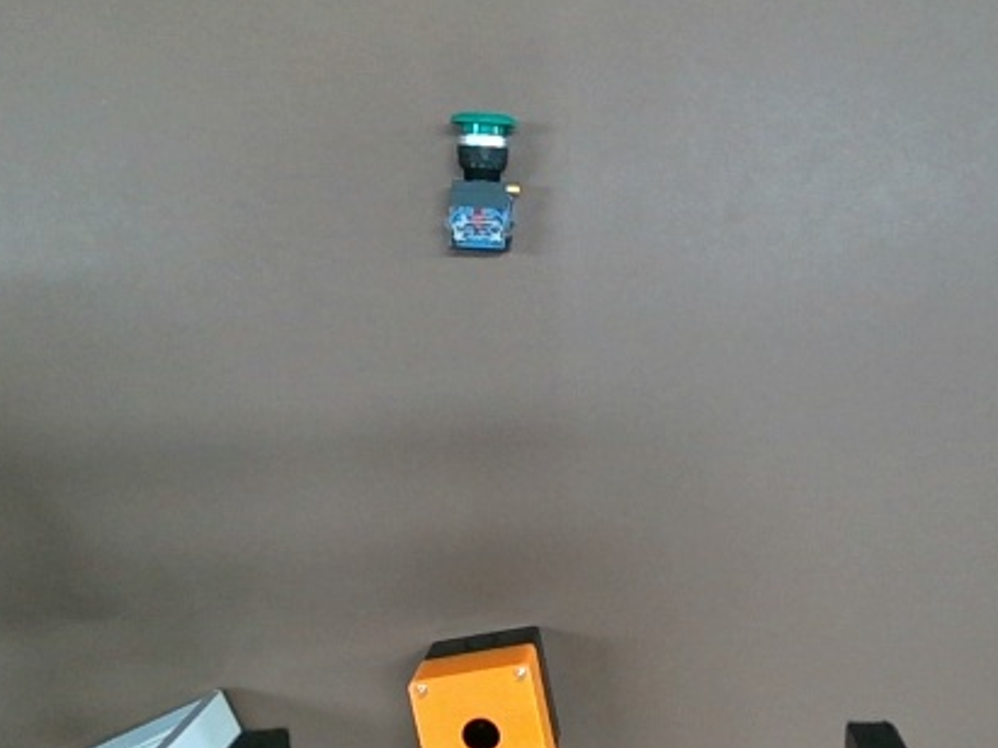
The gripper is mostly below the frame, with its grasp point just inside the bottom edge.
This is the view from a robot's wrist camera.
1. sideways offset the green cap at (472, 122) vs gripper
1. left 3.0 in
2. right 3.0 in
1
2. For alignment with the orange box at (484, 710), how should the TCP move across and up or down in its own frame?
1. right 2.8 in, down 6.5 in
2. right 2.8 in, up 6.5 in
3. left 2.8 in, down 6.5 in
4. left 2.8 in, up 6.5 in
3
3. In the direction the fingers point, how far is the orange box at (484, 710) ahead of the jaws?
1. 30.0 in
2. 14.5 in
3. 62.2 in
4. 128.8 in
2
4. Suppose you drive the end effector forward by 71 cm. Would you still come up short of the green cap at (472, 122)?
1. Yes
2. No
2
